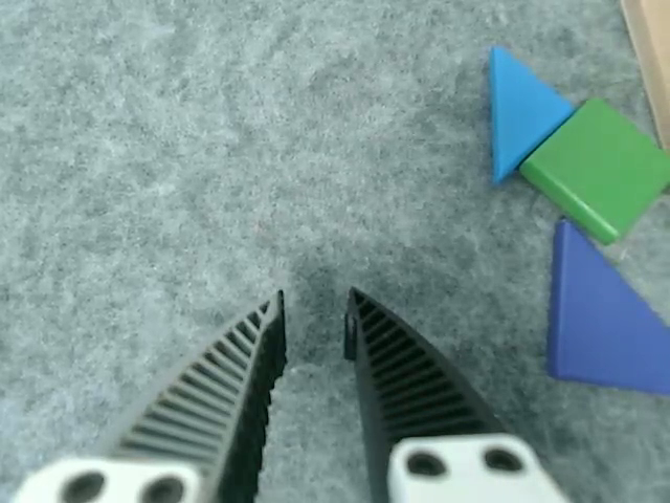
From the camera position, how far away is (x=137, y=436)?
81mm

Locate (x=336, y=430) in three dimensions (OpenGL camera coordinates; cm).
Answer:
(0.1, -5.4, -14.4)

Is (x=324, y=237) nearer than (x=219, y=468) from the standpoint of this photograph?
No

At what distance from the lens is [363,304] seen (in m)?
0.128

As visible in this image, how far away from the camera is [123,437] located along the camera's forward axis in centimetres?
8.1

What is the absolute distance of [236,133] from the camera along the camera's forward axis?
16.7 centimetres

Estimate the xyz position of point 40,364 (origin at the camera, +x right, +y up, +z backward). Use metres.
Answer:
(-0.096, -0.037, -0.156)

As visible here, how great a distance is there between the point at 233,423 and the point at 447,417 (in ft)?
0.129

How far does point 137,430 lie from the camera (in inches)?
3.28

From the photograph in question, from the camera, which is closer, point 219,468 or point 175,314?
point 219,468

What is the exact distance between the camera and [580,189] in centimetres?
14.2

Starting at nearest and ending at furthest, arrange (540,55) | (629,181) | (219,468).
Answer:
(219,468), (629,181), (540,55)

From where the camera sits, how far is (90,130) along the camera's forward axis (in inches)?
6.75

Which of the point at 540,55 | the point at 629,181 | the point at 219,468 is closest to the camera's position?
the point at 219,468

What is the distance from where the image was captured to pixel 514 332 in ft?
0.479

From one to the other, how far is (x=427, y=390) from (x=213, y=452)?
0.141 feet

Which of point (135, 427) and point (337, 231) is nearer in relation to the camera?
point (135, 427)

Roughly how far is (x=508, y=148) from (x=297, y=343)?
91 millimetres

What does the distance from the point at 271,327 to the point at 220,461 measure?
1.72 inches

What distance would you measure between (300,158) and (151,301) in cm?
6.9

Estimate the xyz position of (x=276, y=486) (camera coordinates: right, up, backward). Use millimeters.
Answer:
(-17, -70, -142)

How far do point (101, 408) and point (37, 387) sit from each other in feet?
0.077

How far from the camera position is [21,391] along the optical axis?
0.154 m
